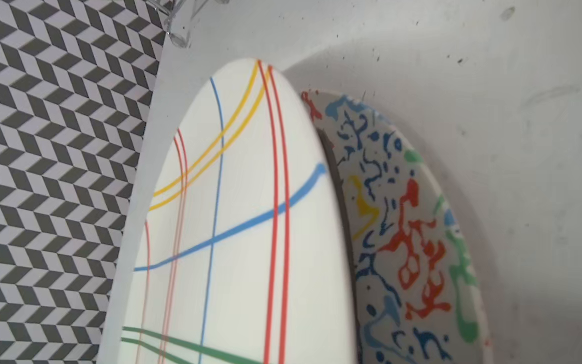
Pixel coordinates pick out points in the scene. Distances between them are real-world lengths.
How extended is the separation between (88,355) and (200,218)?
0.464m

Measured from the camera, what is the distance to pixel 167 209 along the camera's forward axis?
0.674 feet

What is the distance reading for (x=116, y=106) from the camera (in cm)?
51.9

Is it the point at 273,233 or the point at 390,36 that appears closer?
the point at 273,233

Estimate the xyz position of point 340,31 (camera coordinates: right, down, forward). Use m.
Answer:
(0.023, -0.070, 0.184)

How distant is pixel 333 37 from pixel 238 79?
61mm

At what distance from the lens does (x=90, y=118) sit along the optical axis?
0.494 meters

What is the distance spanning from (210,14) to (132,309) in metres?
0.278

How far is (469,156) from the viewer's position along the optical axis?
0.383ft

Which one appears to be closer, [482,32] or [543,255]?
[543,255]

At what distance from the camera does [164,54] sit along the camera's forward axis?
0.484m

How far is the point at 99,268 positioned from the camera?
1.584 ft

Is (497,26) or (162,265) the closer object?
(497,26)

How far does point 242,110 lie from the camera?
146 mm

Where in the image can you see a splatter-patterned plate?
[422,276]

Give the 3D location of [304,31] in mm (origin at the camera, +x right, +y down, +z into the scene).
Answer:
(6, -81, 212)

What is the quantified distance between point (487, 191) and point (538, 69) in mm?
35

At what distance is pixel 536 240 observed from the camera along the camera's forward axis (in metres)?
0.097
